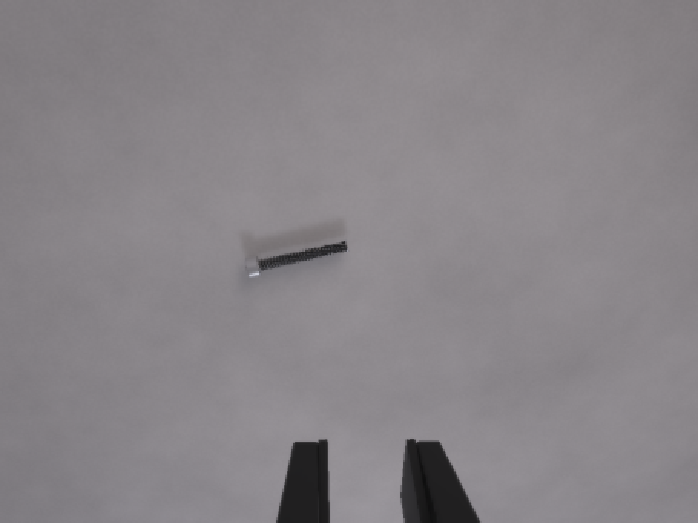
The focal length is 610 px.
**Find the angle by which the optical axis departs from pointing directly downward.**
~36°

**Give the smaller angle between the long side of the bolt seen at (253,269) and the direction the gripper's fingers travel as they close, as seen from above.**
~13°

